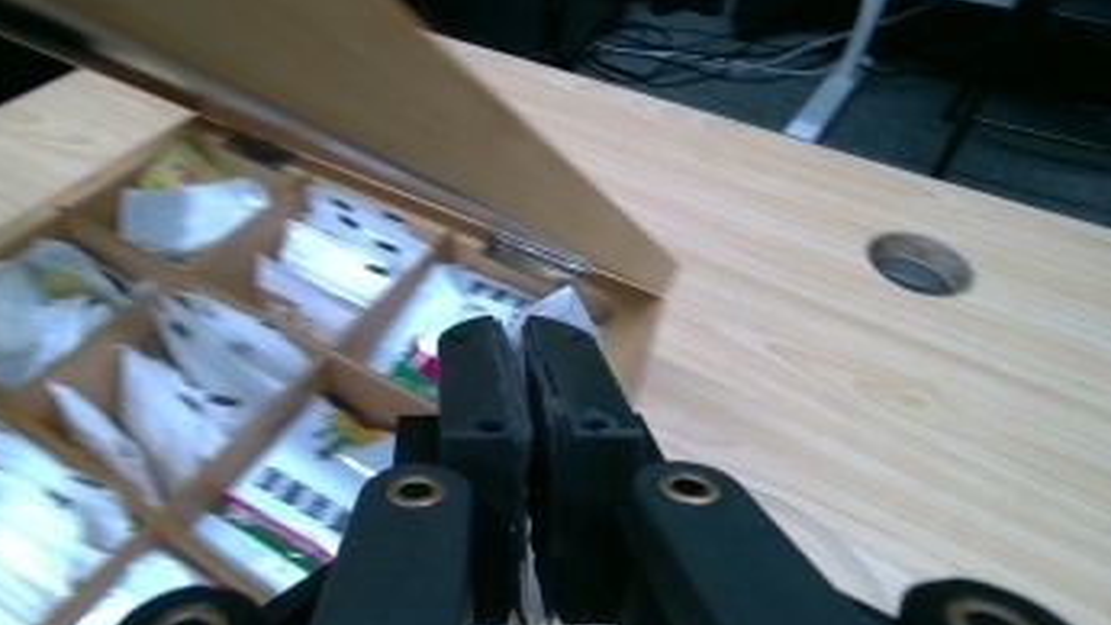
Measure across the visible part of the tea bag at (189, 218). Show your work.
True size ≈ 5.2 cm
Edges: (120, 225), (251, 213)
Apparent size = √((251 − 120)² + (225 − 213)²) = 132 px
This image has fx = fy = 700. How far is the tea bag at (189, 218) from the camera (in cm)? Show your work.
Distance from the camera = focal length × true size / apparent size = 700 × 5.2 / 132 = 27.6 cm
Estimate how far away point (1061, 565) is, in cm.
24.8
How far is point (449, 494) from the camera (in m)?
0.069
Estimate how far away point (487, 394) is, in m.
0.086
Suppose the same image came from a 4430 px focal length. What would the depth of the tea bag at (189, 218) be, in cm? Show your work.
Distance from the camera = focal length × true size / apparent size = 4430 × 5.2 / 132 = 174.5 cm
